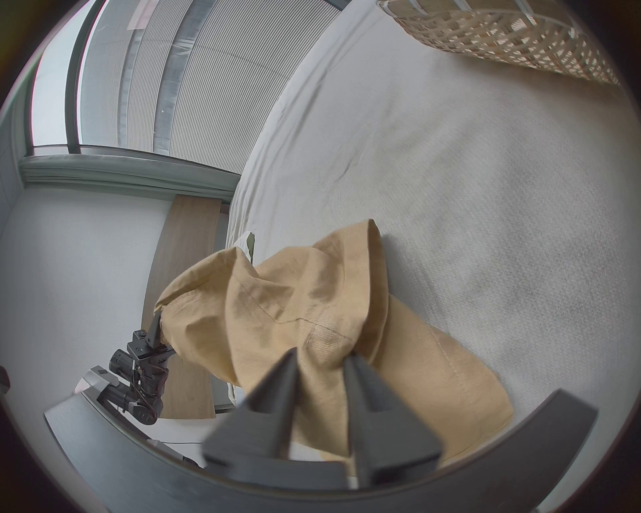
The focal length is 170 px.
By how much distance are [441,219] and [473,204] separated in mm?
25

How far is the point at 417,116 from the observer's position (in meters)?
0.119

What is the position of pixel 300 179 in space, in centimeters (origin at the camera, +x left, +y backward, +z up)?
(3.7, -29.8, 14.2)

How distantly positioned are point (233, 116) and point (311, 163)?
1093mm

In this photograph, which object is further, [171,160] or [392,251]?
[171,160]

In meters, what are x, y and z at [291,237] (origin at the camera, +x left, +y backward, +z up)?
(0.050, -0.299, 0.034)

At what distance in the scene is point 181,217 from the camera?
104.3cm

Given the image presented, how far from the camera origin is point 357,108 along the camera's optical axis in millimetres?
189

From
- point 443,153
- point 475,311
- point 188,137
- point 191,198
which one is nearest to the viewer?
point 475,311

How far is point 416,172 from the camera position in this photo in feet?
0.402

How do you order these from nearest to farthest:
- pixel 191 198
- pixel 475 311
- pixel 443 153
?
pixel 475 311 < pixel 443 153 < pixel 191 198

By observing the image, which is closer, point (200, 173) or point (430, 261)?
point (430, 261)

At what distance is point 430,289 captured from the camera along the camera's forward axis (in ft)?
0.359

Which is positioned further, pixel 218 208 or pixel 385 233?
pixel 218 208

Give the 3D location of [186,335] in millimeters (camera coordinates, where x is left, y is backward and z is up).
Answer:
(168, -171, -97)

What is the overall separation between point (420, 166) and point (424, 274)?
87 mm

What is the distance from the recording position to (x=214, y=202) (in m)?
1.256

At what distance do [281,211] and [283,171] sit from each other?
0.110 metres

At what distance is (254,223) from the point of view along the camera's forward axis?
0.544m

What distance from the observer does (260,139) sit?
80.6cm

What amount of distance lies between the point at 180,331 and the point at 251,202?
0.539 m

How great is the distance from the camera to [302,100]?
0.373 meters

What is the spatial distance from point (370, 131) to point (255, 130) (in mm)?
1186
